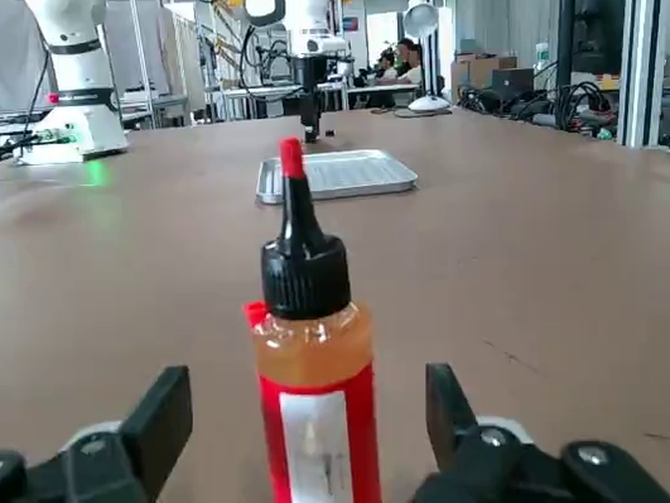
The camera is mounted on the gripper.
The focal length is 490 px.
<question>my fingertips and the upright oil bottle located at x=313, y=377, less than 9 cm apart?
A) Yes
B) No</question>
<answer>A) Yes</answer>
